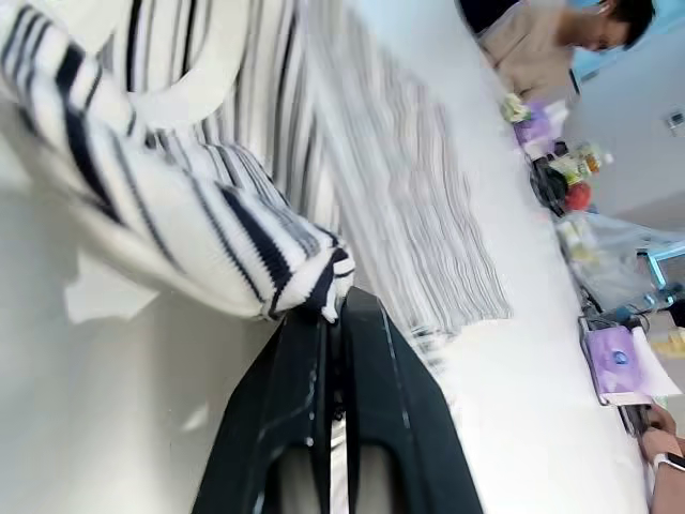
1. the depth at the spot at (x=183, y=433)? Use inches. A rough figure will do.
4
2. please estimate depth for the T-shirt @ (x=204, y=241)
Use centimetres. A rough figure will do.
7
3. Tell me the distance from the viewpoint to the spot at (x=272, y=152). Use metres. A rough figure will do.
0.15
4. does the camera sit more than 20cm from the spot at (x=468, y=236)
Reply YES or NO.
YES
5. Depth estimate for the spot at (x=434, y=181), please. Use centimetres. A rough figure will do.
30
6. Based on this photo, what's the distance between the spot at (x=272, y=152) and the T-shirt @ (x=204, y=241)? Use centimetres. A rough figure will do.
9
